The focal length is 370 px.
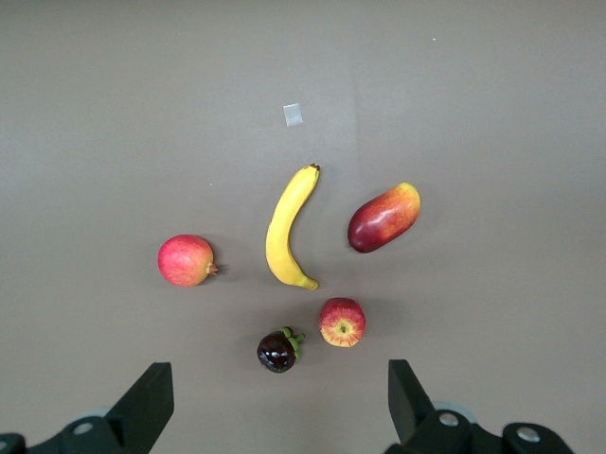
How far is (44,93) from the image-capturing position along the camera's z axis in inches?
21.68

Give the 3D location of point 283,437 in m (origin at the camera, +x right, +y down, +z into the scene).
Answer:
(-0.038, 0.349, 0.615)

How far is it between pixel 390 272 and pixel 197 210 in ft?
1.029

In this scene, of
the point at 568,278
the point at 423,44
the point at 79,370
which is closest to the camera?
the point at 423,44

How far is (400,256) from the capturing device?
1.849ft

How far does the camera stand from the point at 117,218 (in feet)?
1.881

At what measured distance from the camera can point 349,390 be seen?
598mm

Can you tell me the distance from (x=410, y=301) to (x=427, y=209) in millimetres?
145

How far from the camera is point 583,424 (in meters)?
0.587

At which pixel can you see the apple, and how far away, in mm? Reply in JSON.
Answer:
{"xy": [342, 323], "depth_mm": 516}

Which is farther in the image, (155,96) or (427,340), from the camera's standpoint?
(427,340)

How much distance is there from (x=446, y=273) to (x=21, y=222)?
676 millimetres

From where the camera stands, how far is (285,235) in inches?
21.26

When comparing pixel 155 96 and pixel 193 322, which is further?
pixel 193 322

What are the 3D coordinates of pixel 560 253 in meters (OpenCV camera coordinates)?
(0.385, 0.035, 0.551)

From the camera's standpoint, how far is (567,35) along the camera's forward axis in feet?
1.670

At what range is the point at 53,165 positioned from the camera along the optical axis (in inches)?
22.26

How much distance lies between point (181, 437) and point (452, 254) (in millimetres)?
544
